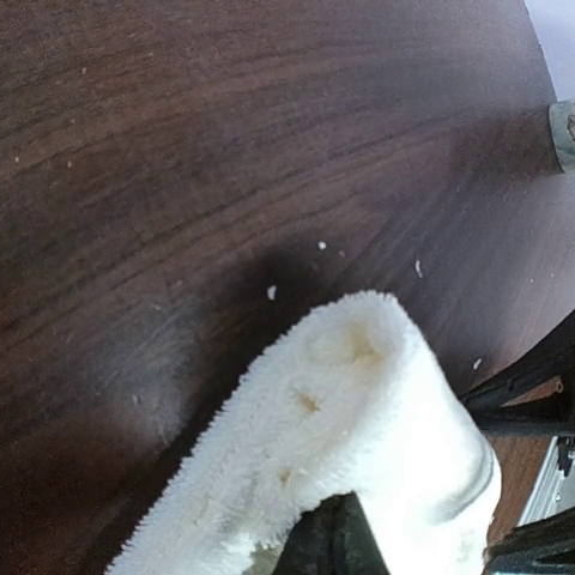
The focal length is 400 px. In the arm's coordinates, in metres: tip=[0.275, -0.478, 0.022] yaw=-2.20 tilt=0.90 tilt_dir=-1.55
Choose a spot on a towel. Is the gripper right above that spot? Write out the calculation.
Towel: at (346, 407)
Spot straight below the gripper: (295, 493)
Gap right in the image ~ -0.010 m, ignoring height (the point only appears right of the landing spot because of the viewpoint)
Gap up in the image ~ 0.030 m
Image right, in the arm's axes = (cos(yaw), sin(yaw)) = (cos(-2.20), sin(-2.20)) = (-0.589, -0.808)
Image up, in the arm's axes = (-sin(yaw), cos(yaw)) = (0.808, -0.589)
Move = gap right * image right + gap up * image up = -0.010 * (-0.589, -0.808) + 0.030 * (0.808, -0.589) = (0.030, -0.010) m
Target = tip + move = (0.275, -0.478) + (0.030, -0.010) = (0.305, -0.488) m
Distance to move = sqrt(0.030**2 + (-0.010)**2) = 0.032 m
Lined up (within 0.02 m)? 0.032 >= 0.02, so no
